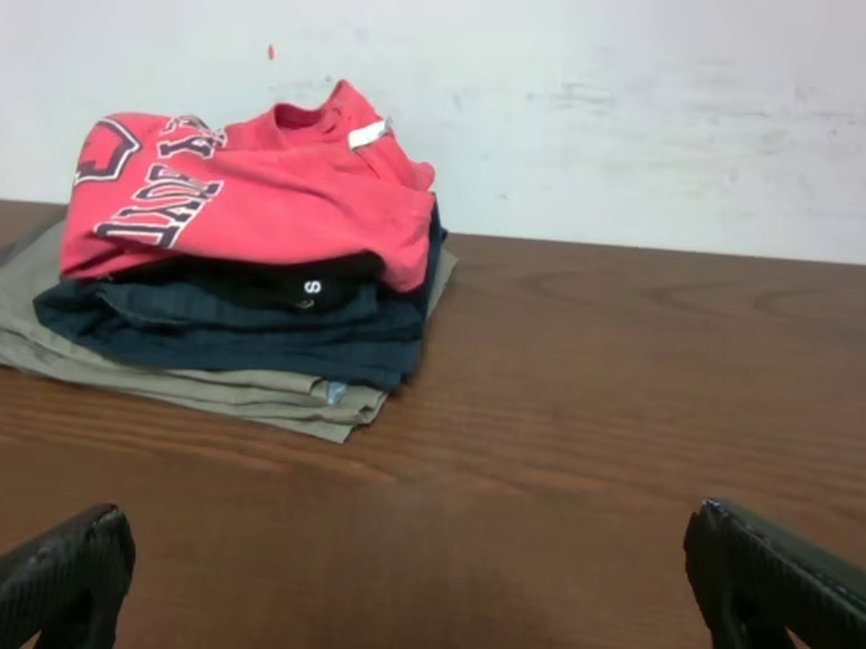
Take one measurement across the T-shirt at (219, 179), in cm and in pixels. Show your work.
Physical size ≈ 22.3 cm
Edges: (76, 173), (427, 188)
Size in pixels = √((427 − 76)² + (188 − 173)²) = 351 px
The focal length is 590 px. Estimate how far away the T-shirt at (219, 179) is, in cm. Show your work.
Depth = focal length × physical size / size in pixels = 590 × 22.3 / 351 = 37.5 cm
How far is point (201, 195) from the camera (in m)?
0.349
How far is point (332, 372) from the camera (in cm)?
35.4
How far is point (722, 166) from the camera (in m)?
0.549
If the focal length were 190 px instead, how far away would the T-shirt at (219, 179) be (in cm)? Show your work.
Depth = focal length × physical size / size in pixels = 190 × 22.3 / 351 = 12.1 cm
